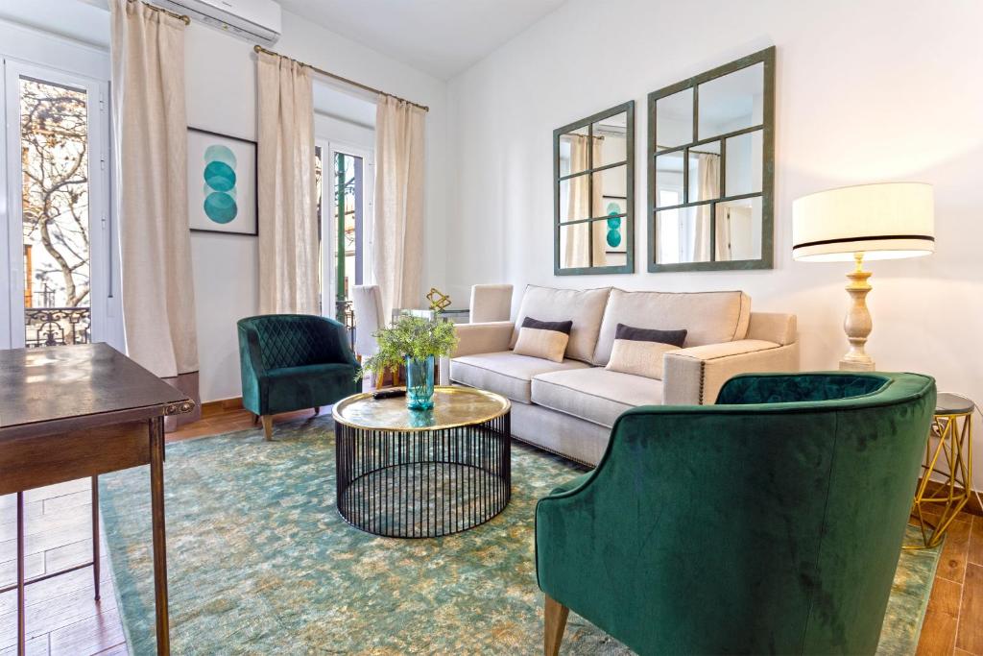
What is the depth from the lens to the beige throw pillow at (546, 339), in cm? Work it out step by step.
Edges: (518, 331), (568, 342)
Actual span parallel to the image plane ≈ 34.1 cm
Apparent span = sqrt((568 - 518)^2 + (342 - 331)^2) = 51 px
Focal length ≈ 490 px
Distance from the camera = focal length * actual span / apparent span = 490 * 34.1 / 51 = 327.6 cm
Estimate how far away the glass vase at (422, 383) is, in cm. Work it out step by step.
Edges: (420, 358), (420, 411)
Actual span parallel to the image plane ≈ 23.5 cm
Apparent span = 411 - 358 = 53 px
Distance from the camera = focal length * actual span / apparent span = 490 * 23.5 / 53 = 217.3 cm
